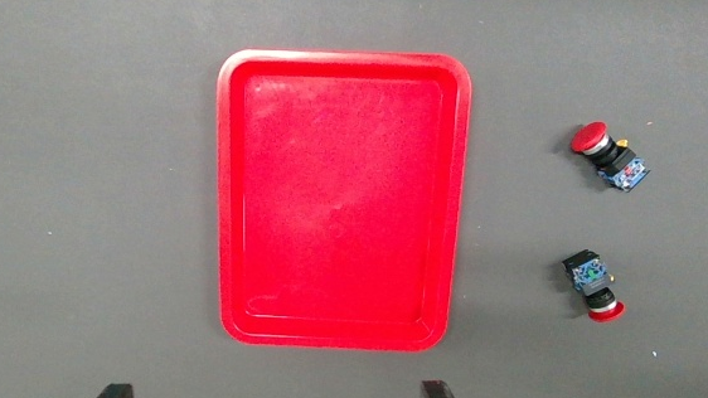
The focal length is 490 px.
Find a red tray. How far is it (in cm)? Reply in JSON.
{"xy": [340, 142], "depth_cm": 54.5}
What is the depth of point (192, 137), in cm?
54.9
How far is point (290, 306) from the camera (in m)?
0.592
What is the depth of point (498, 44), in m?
0.516
